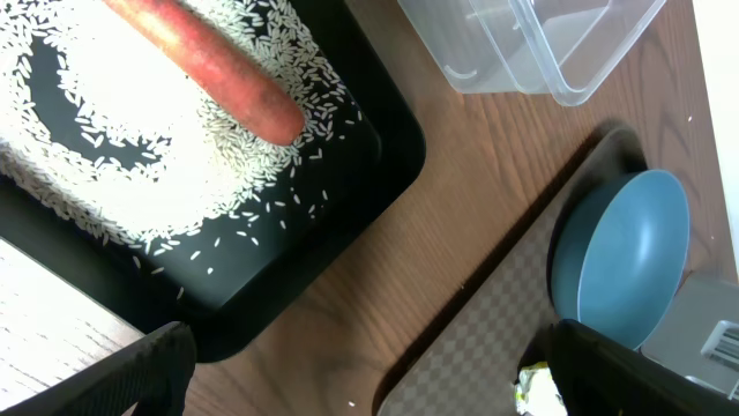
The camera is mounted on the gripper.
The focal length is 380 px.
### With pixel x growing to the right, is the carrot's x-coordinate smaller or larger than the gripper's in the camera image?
smaller

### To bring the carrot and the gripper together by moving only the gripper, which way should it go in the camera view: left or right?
left

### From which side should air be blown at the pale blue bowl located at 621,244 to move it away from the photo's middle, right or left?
left

